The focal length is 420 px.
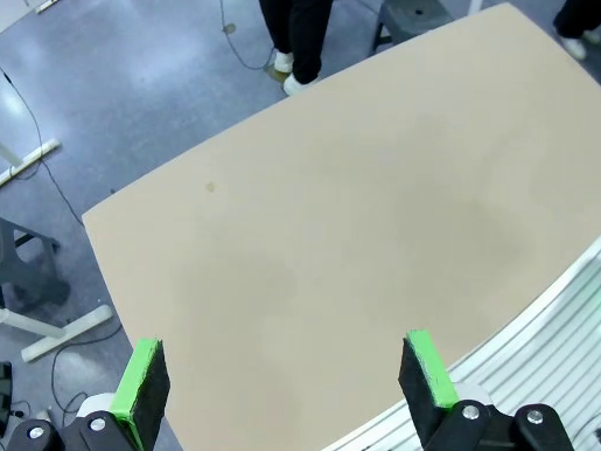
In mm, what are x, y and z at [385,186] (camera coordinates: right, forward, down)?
(155, 759, -71)

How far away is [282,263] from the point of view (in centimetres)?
71.5

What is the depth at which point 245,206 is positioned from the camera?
762 mm

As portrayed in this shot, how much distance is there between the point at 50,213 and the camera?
5.926 ft

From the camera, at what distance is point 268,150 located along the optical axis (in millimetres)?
804

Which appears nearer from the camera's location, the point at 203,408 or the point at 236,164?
the point at 203,408

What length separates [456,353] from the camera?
63.8cm

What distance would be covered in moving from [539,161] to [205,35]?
1.979 meters

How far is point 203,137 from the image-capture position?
1.899 meters

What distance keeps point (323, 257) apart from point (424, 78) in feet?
1.498

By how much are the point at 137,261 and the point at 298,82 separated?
136.7cm

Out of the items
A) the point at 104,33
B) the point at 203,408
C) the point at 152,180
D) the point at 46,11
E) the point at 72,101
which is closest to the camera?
the point at 203,408

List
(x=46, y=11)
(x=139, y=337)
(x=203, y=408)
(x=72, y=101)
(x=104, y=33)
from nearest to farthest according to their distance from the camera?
(x=203, y=408)
(x=139, y=337)
(x=72, y=101)
(x=104, y=33)
(x=46, y=11)

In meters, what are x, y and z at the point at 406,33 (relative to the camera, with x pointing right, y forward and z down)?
(0.426, 1.533, -0.761)

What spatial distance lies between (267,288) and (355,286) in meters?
0.145

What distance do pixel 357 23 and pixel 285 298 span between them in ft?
6.318

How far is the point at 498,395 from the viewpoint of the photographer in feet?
2.380

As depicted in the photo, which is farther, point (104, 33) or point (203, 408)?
point (104, 33)

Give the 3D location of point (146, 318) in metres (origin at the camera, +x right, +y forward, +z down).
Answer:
(-0.266, 0.689, 0.161)

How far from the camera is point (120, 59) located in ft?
7.119

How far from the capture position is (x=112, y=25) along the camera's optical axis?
7.594ft

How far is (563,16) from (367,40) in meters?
1.180
